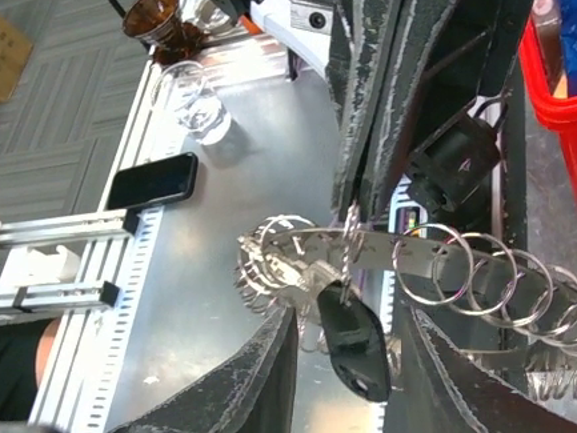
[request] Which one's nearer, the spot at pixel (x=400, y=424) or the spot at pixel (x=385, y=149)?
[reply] The spot at pixel (x=385, y=149).
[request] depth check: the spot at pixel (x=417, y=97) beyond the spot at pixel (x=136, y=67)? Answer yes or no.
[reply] No.
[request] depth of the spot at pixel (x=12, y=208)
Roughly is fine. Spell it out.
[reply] Two hundred forty centimetres.
